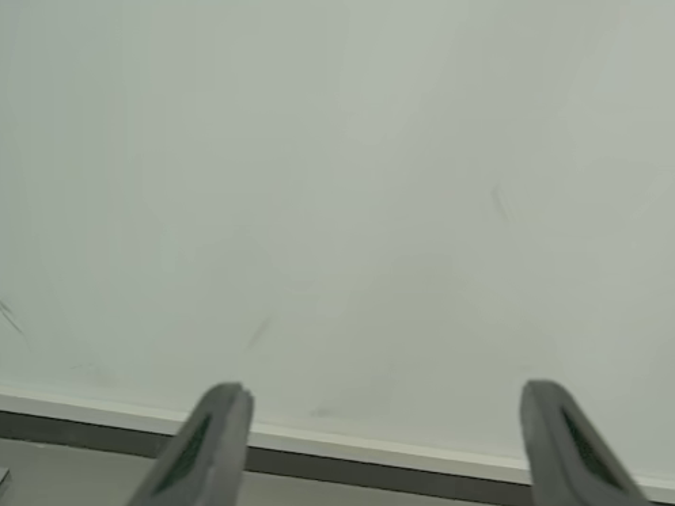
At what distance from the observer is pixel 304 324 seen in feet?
2.220

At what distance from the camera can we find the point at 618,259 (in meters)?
0.620

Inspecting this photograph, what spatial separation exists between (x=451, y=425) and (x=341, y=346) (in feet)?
0.515

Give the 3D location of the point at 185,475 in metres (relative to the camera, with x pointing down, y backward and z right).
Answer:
(0.030, -0.088, -0.021)

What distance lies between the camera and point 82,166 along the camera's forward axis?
0.627m

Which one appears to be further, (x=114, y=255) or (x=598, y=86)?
(x=114, y=255)

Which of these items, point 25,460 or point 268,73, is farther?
point 25,460

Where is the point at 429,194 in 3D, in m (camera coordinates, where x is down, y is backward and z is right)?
(-0.052, -0.611, 0.084)

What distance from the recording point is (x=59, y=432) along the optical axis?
0.746 metres

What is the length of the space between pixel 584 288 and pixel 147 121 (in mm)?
432

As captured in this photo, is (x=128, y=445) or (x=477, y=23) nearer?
(x=477, y=23)

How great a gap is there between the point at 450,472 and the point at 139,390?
1.180 ft

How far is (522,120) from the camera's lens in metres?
0.579

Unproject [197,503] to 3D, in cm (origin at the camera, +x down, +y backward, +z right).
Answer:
(3.2, -8.1, -1.8)

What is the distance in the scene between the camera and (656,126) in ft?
1.872

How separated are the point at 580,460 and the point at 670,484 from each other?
0.768m

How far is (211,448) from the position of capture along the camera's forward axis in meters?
0.091

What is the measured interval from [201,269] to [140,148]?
124 mm

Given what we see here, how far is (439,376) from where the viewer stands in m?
0.689

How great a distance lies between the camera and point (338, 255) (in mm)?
642

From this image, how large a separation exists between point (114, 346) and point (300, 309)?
0.205 meters
